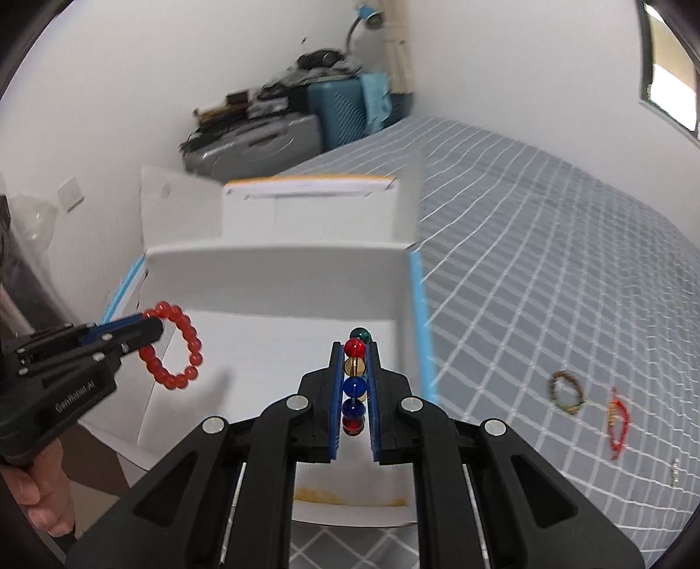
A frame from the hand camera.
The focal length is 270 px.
Please determine how far apart point <423, 233> and the blue suitcase at <335, 116> are.
Answer:
634mm
Checking: how far is point <141, 181> from my camera right now?
Answer:
254mm
Determine the distance from the open white cardboard box at <280, 279> to the bed at <547, 244>.
Answer:
531mm
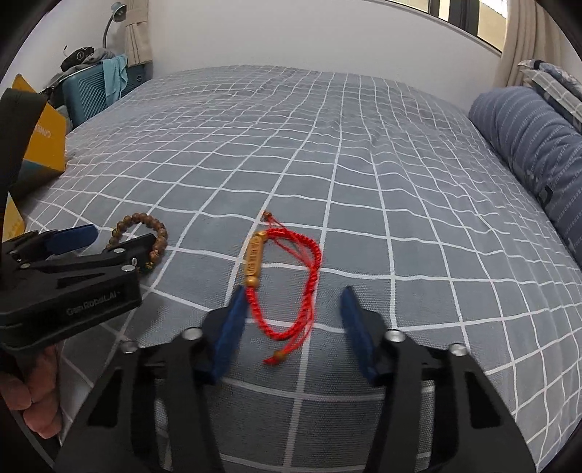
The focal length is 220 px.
Please determine how far apart the gold tube charm at <254, 258> and point <341, 274> are.
Answer:
53mm
Checking: how far is the gold tube charm at <254, 258> from my camera right now?
Answer:
132mm
Determine the distance from point <209, 54> to point <277, 233>.
Answer:
1064mm
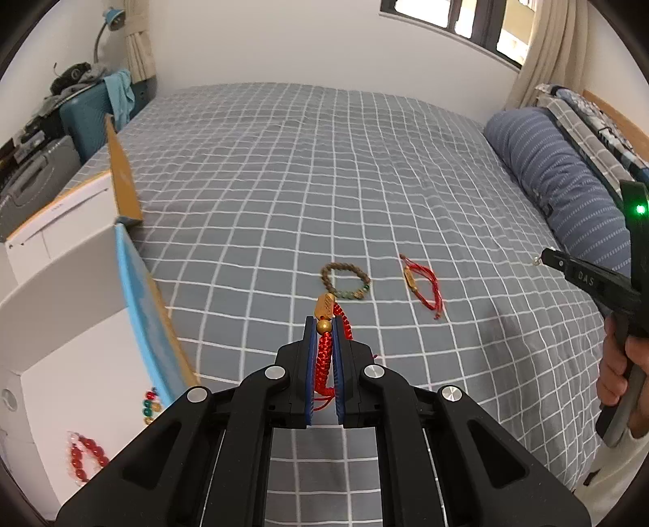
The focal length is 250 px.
Please determine how far apart point <253, 420> and the open box at <142, 308> are.
Answer:
160mm
Checking: how far is the open box at <142, 308> from my camera right now?
Answer:
154mm
Determine the distance from point <133, 128> to the grey checked bedspread at <324, 183>.
Answer:
791mm
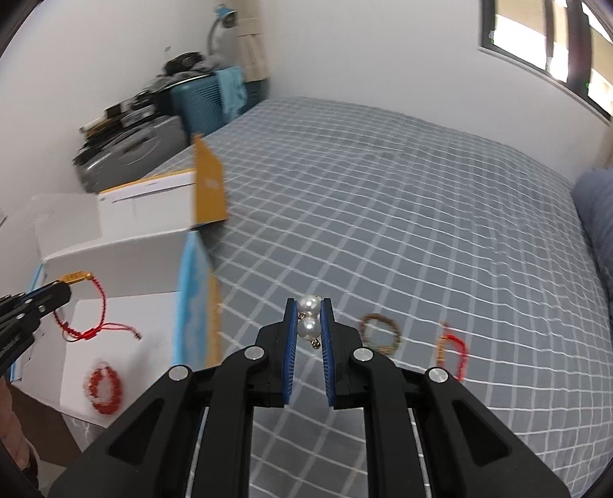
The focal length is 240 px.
Please determine how far apart the checked bedspread at <404, 227> and the pearl earring at <308, 317> are.
Answer:
408mm
Checking: how far is the pearl earring at <308, 317> from my camera right now?
Answer:
116mm
Determine the distance from point <517, 182> to point <280, 119>.
Answer:
928mm
